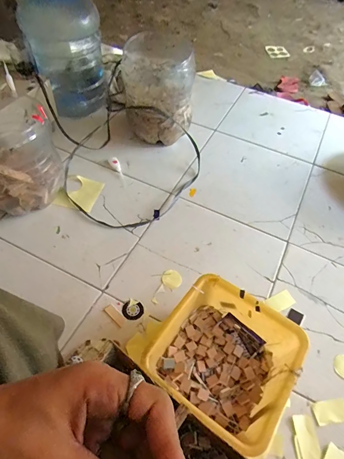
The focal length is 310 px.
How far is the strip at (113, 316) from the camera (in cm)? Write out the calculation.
Opposite edges: (106, 306), (124, 325)
Actual size ≈ 6.5 cm
Size in the image = √((124 - 106)² + (325 - 306)²) = 26 px
Distance = focal length · actual size / size in the image = 310 · 6.5 / 26 = 77.5 cm
